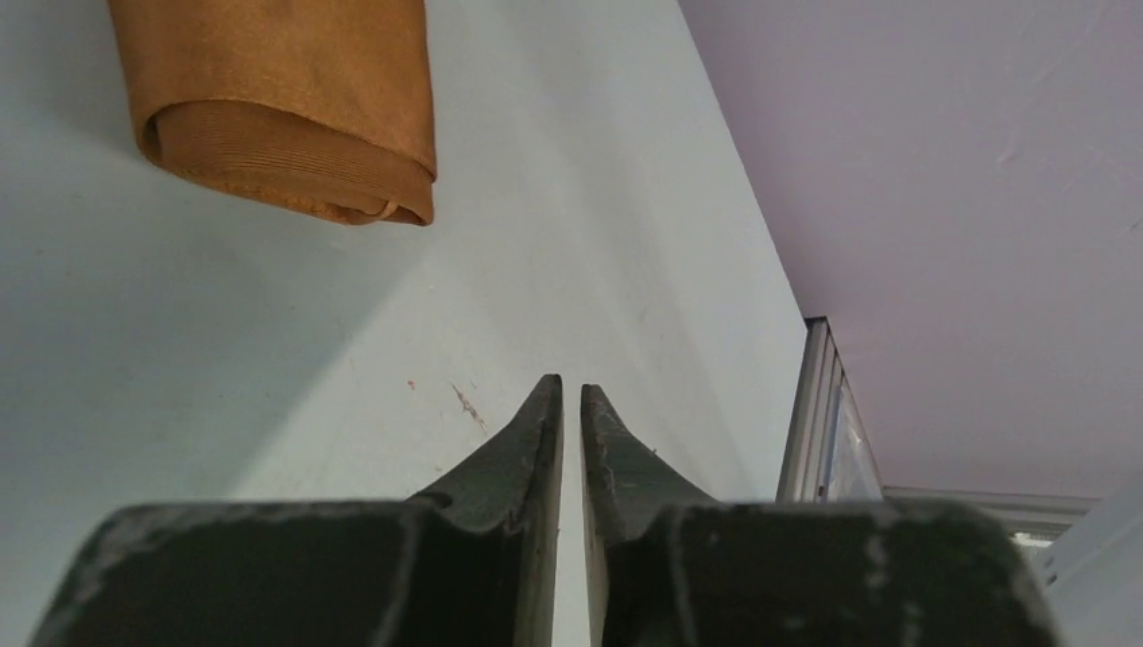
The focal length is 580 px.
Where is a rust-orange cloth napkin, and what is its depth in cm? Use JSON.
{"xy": [279, 90], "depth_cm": 12.5}
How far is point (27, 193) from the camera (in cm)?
11.0
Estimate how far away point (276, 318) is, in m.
0.14
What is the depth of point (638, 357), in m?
0.28
